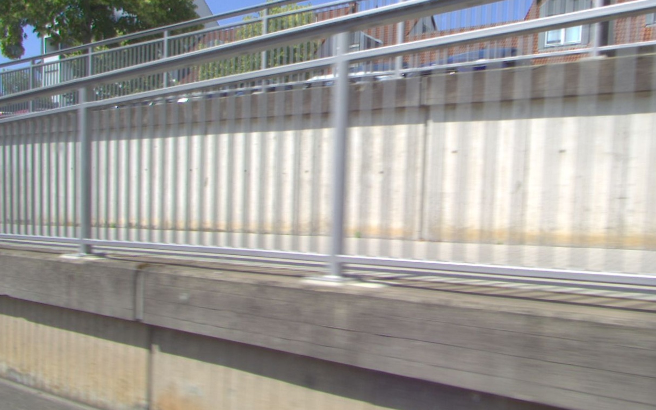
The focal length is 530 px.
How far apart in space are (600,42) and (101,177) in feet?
11.7

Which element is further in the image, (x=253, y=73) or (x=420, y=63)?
(x=253, y=73)

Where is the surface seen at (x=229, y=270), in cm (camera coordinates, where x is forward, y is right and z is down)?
(339, -61, 40)

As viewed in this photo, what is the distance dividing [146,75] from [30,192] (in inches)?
75.3

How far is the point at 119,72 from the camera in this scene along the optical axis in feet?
12.7

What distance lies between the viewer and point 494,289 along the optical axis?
8.28 feet

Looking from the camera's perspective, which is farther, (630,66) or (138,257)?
(138,257)

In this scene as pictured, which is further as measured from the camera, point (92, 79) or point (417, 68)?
point (92, 79)

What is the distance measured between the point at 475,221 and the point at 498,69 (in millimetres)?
3953

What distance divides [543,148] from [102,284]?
14.2 ft

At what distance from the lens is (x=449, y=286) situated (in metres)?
2.65

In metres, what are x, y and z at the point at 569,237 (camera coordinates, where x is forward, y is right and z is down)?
(5.31, 2.55, 0.33)

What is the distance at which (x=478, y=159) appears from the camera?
5.93 metres

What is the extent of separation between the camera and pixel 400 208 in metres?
6.59

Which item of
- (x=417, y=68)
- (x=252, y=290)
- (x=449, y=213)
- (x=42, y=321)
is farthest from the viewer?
(x=449, y=213)

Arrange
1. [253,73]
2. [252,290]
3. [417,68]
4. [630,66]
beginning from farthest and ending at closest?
1. [253,73]
2. [252,290]
3. [417,68]
4. [630,66]

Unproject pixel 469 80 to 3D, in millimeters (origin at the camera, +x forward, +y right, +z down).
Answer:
(2278, 622, -522)

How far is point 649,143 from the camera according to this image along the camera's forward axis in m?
4.84

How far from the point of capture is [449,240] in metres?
6.15

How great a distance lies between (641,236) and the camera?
4.86m

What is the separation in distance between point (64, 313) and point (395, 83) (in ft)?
10.6

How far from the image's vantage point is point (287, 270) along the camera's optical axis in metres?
3.38

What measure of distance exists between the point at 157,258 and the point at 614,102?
4.46m
